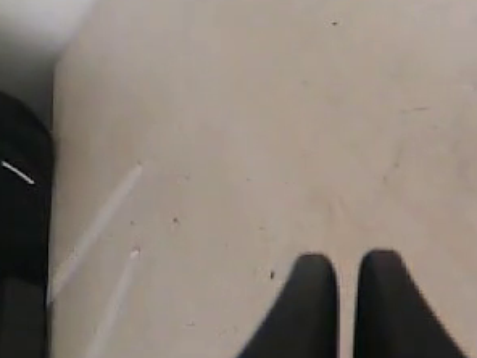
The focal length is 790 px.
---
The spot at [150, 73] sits 23 inches from the camera.
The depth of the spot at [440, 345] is 3 inches.
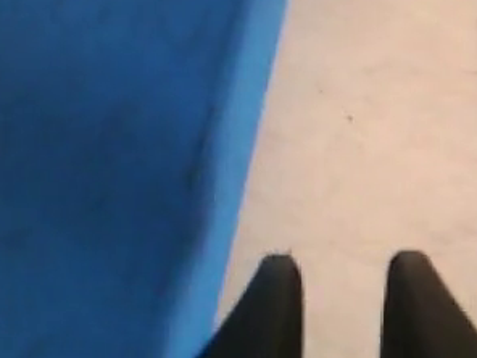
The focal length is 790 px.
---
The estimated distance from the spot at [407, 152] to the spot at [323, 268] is 1 inch.
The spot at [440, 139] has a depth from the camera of 6 inches.
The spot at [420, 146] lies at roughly 6 inches from the camera.
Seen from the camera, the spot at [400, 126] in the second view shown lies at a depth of 7 inches.
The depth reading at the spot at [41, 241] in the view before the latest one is 24 inches.
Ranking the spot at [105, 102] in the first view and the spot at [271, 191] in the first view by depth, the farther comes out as the spot at [105, 102] in the first view.
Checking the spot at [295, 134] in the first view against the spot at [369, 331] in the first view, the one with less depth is the spot at [369, 331] in the first view.
